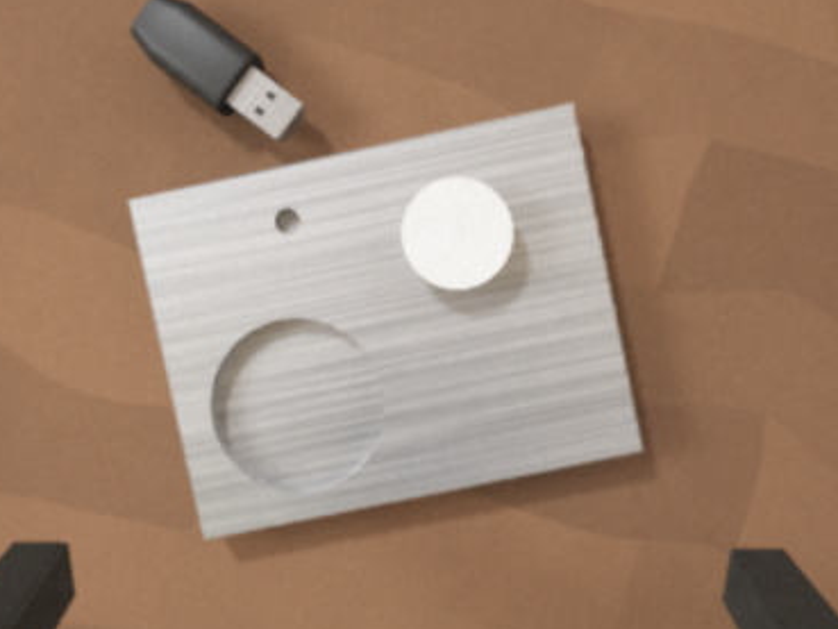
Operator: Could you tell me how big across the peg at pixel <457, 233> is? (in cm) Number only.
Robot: 1.9
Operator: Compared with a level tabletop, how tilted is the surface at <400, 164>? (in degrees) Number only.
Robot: 0
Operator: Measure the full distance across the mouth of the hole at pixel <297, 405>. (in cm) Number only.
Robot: 3.3
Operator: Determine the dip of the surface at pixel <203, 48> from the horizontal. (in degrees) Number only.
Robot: 1
